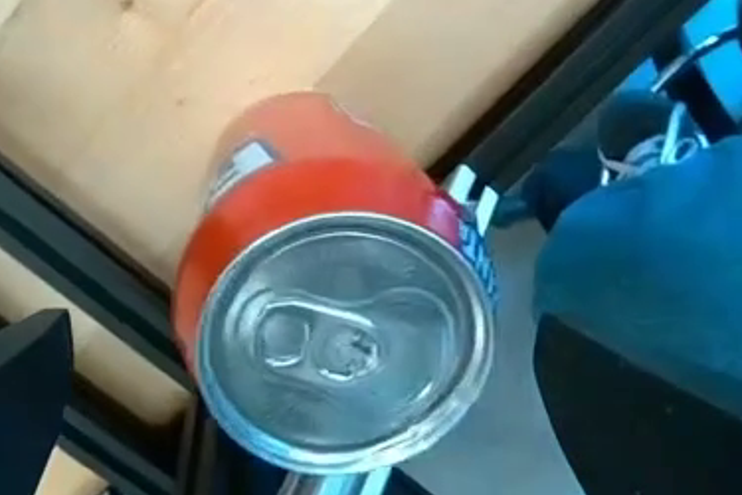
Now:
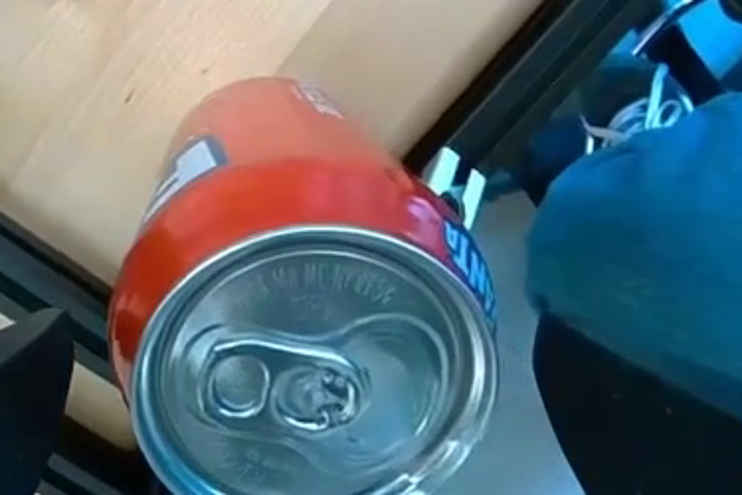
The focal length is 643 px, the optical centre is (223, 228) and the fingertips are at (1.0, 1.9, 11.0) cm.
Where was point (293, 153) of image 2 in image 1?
[333, 154]
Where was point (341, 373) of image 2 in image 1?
[367, 333]
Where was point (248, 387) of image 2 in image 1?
[290, 341]
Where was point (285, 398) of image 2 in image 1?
[320, 352]
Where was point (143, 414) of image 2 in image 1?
[203, 362]
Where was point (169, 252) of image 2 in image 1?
[230, 229]
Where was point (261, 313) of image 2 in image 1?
[304, 281]
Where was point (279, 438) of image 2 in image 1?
[313, 386]
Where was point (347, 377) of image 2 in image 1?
[371, 337]
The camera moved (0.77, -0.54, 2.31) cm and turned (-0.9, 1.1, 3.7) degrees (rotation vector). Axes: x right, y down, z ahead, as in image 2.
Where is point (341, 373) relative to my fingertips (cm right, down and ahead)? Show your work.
In image 1: (367, 333)
Lens distortion: small
With the camera's turn undone = (367, 333) rotated by (0.9, -1.1, -3.7) degrees = (360, 313)
Parallax in y = 313 − 373 = -60 px
Pixels from centre = 313 − 228 = 85 px
Depth = (focal length × move down − pixels from centre × move ahead) ÷ parallax = (643 × (-0.54) − 85 × 2.31) ÷ (-60) = (-347.22 − 196.35) ÷ (-60) = -543.57 ÷ (-60) = 9.1 cm
Right of the camera = (x − centre x) × depth ÷ focal length = (341 − 223) × 9.1 ÷ 643 = 1.7 cm
Down from the camera = (y − centre y) × depth ÷ focal length = (373 − 228) × 9.1 ÷ 643 = 2.1 cm
Offset = (right, down, depth) − fingertips = (1.7, 2.1, 9.1) − (1.0, 1.9, 11.0) = (0.7, 0.2, -1.9) cm
Between the fingers? yes
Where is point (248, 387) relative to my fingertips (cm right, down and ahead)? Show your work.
In image 1: (290, 341)
Lens distortion: small
With the camera's turn undone = (290, 341) rotated by (0.9, -1.1, -3.7) degrees = (284, 326)
Parallax in y = 326 − 387 = -61 px
Pixels from centre = 326 − 228 = 98 px
Depth = (focal length × move down − pixels from centre × move ahead) ÷ parallax = (643 × (-0.54) − 98 × 2.31) ÷ (-61) = (-347.22 − 226.38) ÷ (-61) = -573.6 ÷ (-61) = 9.4 cm
Right of the camera = (x − centre x) × depth ÷ focal length = (248 − 223) × 9.4 ÷ 643 = 0.4 cm
Down from the camera = (y − centre y) × depth ÷ focal length = (387 − 228) × 9.4 ÷ 643 = 2.3 cm
Offset = (right, down, depth) − fingertips = (0.4, 2.3, 9.4) − (1.0, 1.9, 11.0) = (-0.6, 0.4, -1.6) cm
Between the fingers? yes
